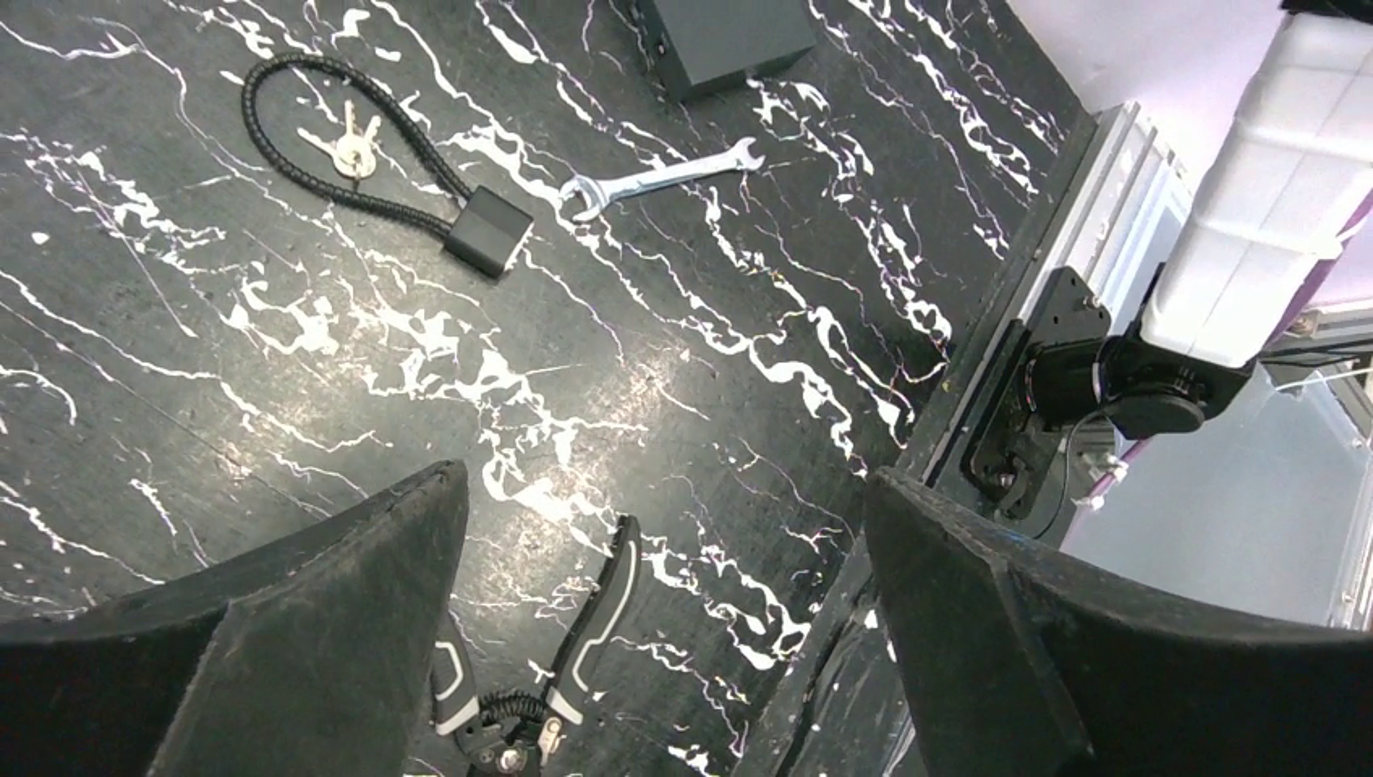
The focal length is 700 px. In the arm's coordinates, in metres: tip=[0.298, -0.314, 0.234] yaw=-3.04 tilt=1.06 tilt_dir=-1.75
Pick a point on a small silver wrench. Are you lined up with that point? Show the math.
Small silver wrench: pixel (598, 193)
Where the gripper would land, going straight down: (469, 478)
Offset right in the image ≈ 0.061 m
Offset up in the image ≈ 0.154 m
Image right, in the arm's axes = (cos(yaw), sin(yaw)) = (cos(-3.04), sin(-3.04)) = (-0.995, -0.101)
Image up, in the arm's axes = (-sin(yaw), cos(yaw)) = (0.101, -0.995)
Move = offset right × image right + offset up × image up = 0.061 × (-0.995, -0.101) + 0.154 × (0.101, -0.995) = (-0.045, -0.159) m
Target = tip + move = (0.298, -0.314) + (-0.045, -0.159) = (0.253, -0.473) m
Distance to move = √((-0.045)² + (-0.159)²) = 0.165 m
Lined up (within 0.02 m)? 0.165 ≥ 0.02, so no
